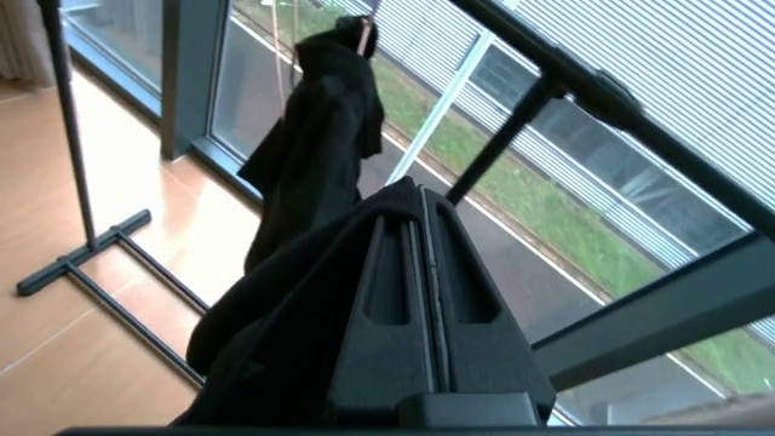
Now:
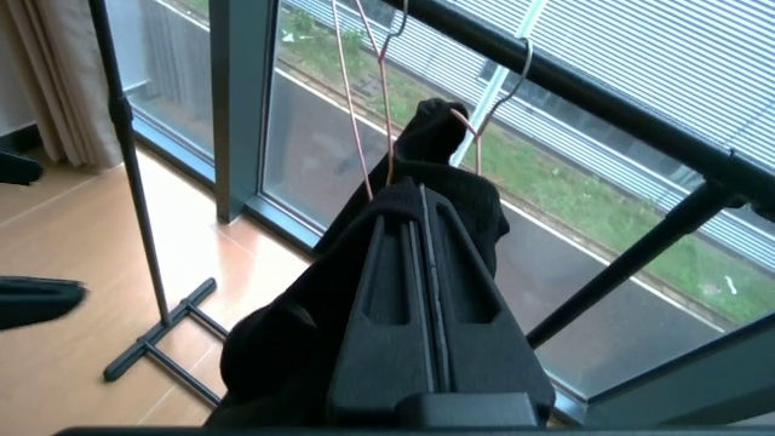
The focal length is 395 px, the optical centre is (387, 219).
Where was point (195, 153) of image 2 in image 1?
[144, 86]
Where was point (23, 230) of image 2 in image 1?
out of view
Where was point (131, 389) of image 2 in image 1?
[46, 305]
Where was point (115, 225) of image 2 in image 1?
[48, 146]
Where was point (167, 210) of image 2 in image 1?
[107, 138]
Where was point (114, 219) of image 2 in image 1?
[47, 140]
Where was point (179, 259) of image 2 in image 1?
[114, 188]
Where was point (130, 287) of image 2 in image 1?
[57, 208]
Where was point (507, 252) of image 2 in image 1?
hidden
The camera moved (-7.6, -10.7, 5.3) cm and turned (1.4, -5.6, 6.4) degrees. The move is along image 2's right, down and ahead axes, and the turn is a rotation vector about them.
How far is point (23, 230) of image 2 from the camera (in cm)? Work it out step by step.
Same point in image 1: out of view, so can't triangulate
Depth ~ 121.5 cm
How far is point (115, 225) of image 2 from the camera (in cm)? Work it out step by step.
Same point in image 1: (48, 146)
Lens distortion: too large to triangulate
Depth ~ 131.2 cm
